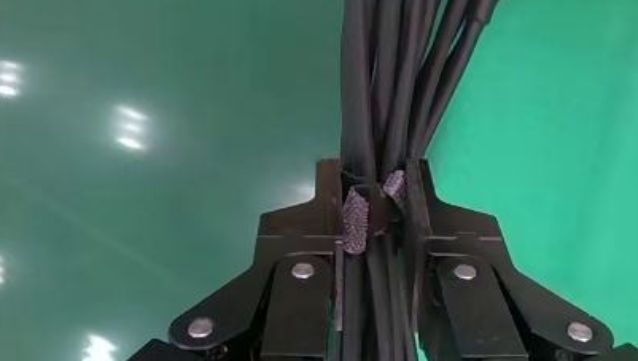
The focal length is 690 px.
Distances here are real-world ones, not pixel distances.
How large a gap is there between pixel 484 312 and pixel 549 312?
0.038 feet

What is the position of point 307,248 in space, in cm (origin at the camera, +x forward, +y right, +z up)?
(13.1, -0.2, -1.3)

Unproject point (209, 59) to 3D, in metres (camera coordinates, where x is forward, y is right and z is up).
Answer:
(0.496, -0.078, 0.087)

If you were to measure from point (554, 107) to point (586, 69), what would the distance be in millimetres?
25

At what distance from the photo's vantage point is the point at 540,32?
367mm

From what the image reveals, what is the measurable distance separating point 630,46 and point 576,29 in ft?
0.094

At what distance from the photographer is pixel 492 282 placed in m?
0.118

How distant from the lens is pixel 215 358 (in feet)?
0.341

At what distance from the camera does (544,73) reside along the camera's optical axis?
0.368 metres

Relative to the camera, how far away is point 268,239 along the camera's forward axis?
0.136m

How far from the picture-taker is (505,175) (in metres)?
0.386

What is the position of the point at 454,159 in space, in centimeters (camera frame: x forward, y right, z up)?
(40.1, 7.9, 1.2)

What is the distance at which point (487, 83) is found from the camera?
0.386 meters

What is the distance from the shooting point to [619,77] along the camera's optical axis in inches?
13.73

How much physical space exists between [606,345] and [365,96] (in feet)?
0.253

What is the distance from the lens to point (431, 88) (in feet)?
0.522
